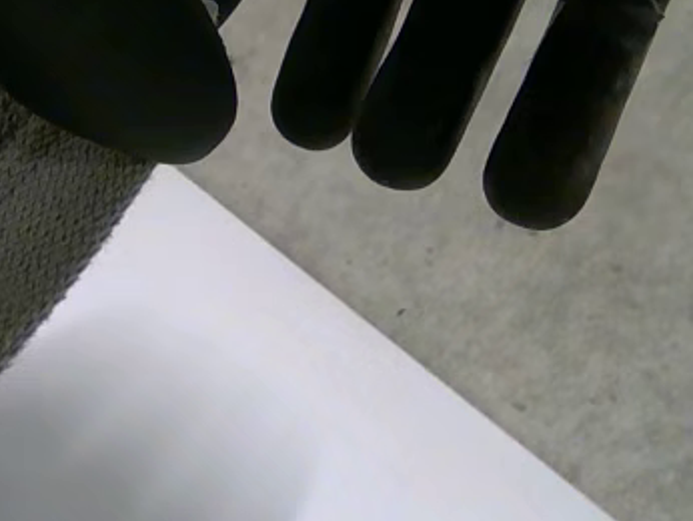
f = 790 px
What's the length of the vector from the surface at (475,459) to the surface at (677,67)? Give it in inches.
10.0 in
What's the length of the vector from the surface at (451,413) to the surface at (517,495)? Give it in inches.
2.3 in
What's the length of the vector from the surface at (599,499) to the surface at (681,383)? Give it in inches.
3.5 in
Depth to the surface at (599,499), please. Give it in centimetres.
51.9 cm
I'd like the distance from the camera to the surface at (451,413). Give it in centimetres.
47.1 cm
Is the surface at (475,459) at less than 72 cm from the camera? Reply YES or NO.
YES
